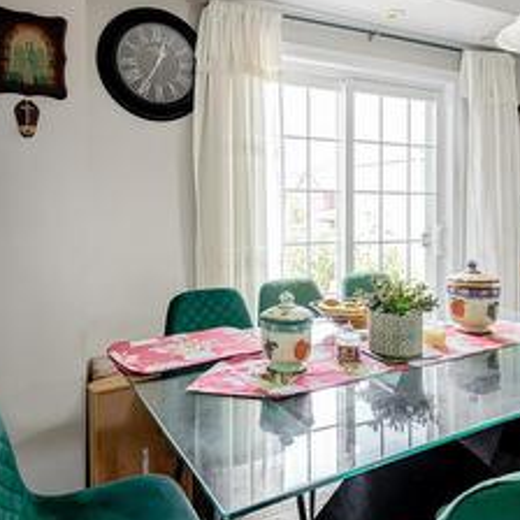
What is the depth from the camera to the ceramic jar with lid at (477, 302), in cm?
190.6
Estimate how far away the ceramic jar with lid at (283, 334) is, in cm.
144.1
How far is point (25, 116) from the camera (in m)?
2.025
